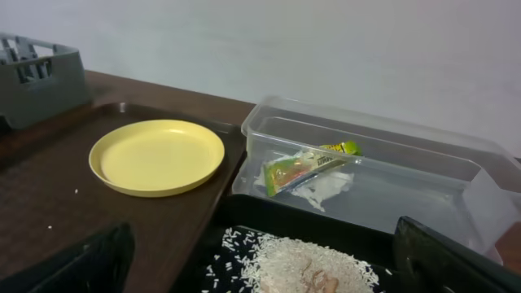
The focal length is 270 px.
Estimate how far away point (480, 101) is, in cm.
50.3
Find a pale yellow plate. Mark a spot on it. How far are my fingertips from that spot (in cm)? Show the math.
Where the fingertips would meet: at (257, 242), depth ≈ 9.5 cm
Pale yellow plate: at (156, 158), depth ≈ 39.5 cm
Ahead = object depth − fingertip depth = 39.5 − 9.5 = 30.0 cm
Right of the fingertips ≈ -15.2 cm
Down from the fingertips ≈ -1.6 cm
Straight-line distance = √(ahead² + right² + down²) = √(30.0² + (-15.2)² + (-1.6)²) = 33.7 cm
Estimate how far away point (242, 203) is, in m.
0.299
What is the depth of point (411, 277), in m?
0.080
